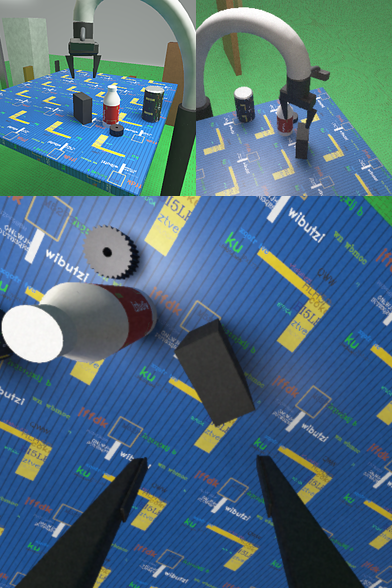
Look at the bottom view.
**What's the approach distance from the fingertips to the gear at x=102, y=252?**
Looking down the gripper's axis, the fingertips are behind the gear at x=102, y=252 by 126 millimeters.

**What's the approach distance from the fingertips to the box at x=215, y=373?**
Looking down the gripper's axis, the fingertips are behind the box at x=215, y=373 by 54 millimeters.

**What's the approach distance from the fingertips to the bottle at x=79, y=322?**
Looking down the gripper's axis, the fingertips are behind the bottle at x=79, y=322 by 27 millimeters.

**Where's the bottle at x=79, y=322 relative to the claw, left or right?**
Relative to the end effector, the bottle at x=79, y=322 falls on the left.

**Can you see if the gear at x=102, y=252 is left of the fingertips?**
yes

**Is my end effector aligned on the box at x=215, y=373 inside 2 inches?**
yes

